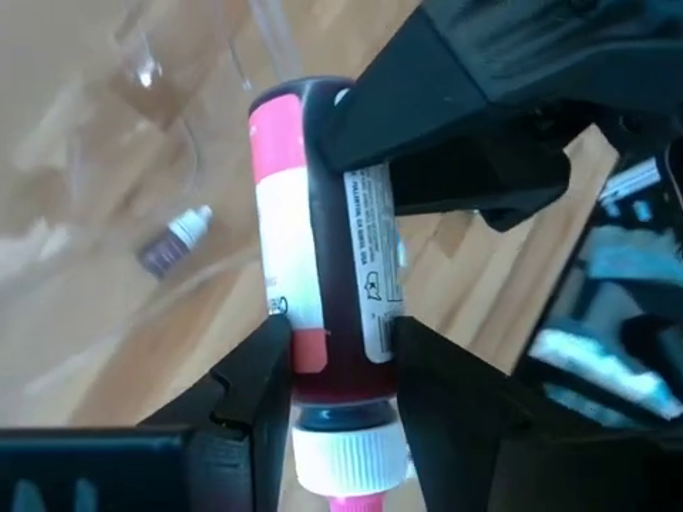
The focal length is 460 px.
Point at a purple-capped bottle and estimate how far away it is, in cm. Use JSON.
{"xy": [171, 242], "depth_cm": 25.3}
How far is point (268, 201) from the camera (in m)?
0.11
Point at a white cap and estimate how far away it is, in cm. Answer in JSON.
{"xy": [350, 460], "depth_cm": 9.8}
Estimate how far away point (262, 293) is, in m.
0.31
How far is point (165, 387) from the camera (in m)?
0.28
